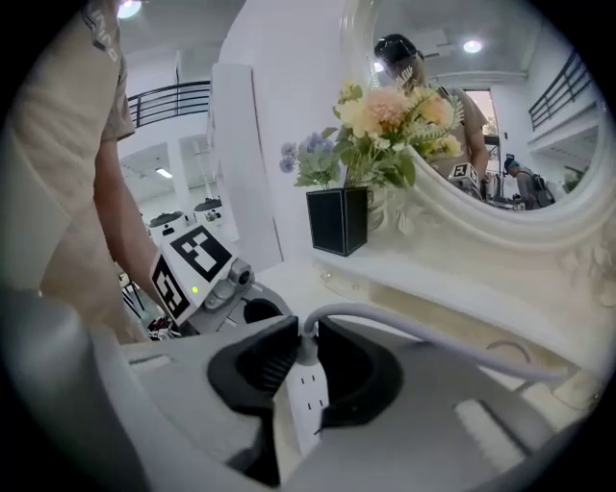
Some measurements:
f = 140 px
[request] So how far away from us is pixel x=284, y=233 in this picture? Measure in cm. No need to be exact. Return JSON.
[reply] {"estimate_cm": 91}
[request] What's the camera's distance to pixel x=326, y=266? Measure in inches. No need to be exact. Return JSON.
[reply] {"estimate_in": 12}
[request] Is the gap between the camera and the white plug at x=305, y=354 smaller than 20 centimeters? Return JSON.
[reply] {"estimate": true}
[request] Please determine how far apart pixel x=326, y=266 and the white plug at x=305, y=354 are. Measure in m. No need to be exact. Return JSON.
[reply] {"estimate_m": 0.21}
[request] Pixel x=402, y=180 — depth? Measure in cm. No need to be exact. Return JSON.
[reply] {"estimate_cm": 17}
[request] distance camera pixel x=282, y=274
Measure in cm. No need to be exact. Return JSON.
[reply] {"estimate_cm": 43}
